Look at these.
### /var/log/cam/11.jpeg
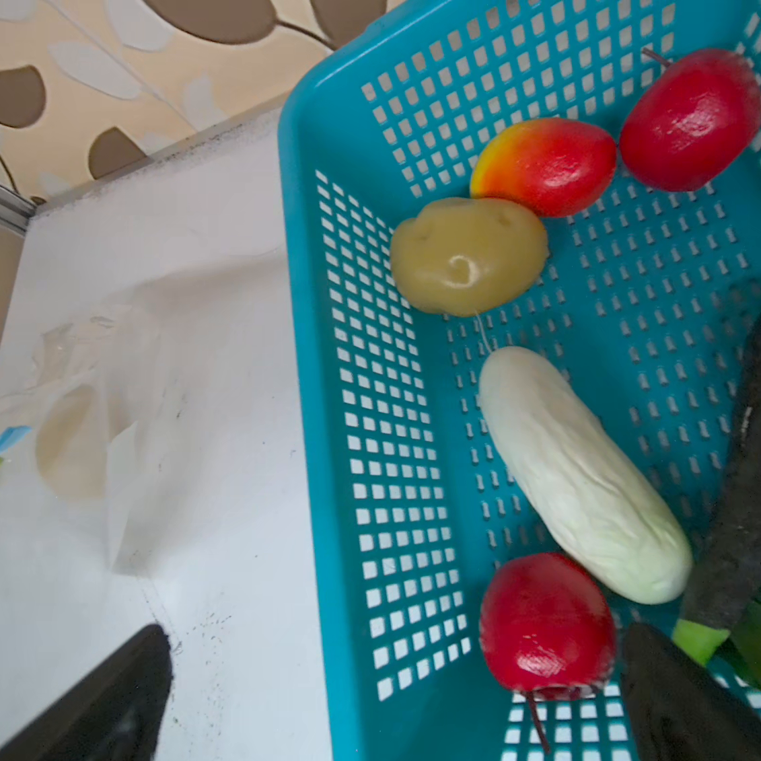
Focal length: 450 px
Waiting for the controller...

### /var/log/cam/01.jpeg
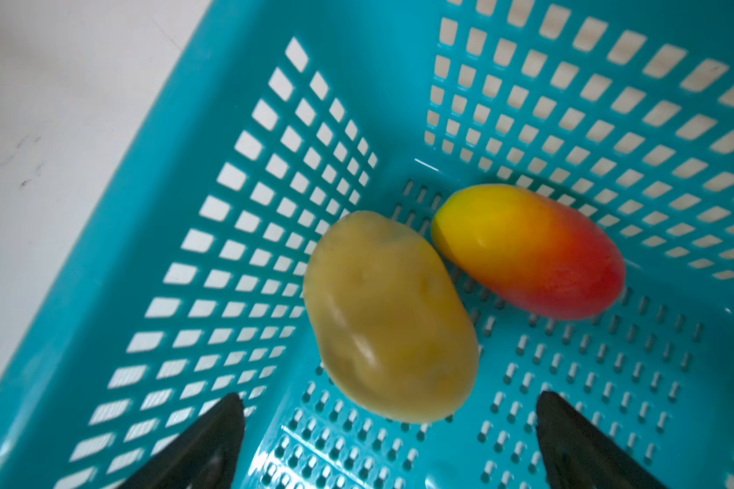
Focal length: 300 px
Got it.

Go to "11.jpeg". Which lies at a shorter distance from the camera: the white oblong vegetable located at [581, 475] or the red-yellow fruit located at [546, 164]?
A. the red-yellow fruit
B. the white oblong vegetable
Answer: B
